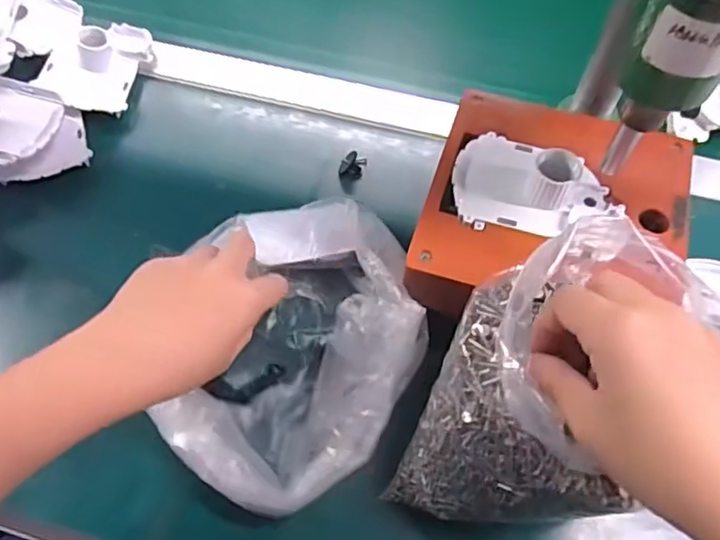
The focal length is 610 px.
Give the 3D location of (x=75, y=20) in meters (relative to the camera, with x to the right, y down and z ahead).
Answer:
(-0.233, -0.205, 0.505)

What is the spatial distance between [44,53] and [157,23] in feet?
6.098

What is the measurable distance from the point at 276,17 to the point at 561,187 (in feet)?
7.130

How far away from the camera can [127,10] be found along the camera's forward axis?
2.034 metres

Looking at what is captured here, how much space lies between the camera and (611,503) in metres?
0.259

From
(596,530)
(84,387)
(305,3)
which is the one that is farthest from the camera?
(305,3)

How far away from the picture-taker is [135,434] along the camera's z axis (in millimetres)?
346

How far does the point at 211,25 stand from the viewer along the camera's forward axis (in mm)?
2259

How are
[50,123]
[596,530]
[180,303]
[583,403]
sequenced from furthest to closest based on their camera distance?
1. [50,123]
2. [596,530]
3. [180,303]
4. [583,403]

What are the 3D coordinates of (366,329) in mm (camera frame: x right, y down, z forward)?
(3, 33, 336)

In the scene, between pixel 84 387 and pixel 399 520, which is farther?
pixel 399 520

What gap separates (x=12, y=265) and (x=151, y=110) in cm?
16.3

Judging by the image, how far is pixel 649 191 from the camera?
1.211ft

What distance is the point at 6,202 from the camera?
452mm

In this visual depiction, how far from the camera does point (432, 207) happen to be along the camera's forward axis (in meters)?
0.365

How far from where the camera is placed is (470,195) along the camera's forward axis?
14.39 inches

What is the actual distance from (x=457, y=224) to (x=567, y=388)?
13.4 cm

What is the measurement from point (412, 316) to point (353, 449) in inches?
3.07

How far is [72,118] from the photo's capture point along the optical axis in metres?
0.466

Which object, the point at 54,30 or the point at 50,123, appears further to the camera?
the point at 54,30

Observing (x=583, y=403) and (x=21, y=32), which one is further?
(x=21, y=32)

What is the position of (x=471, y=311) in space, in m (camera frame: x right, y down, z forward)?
(0.055, 0.020, 0.302)

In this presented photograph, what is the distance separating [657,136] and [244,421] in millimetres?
315
